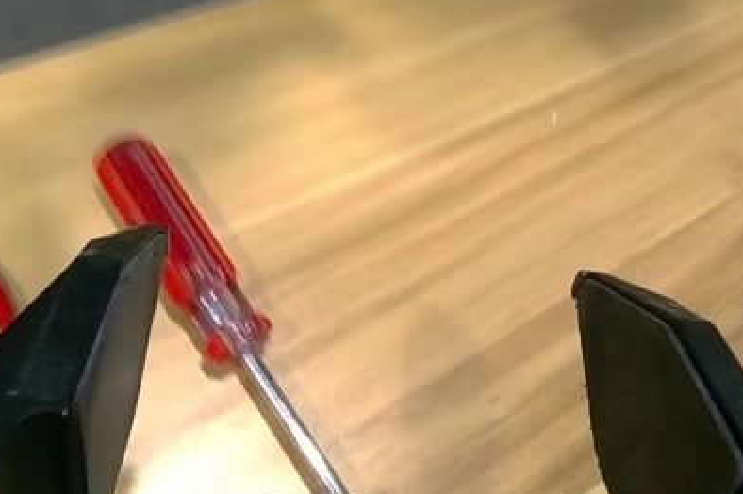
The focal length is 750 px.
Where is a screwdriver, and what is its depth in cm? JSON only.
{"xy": [148, 195], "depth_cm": 24.5}
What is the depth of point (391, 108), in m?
0.301
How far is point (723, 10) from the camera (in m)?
0.354
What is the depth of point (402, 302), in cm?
25.8
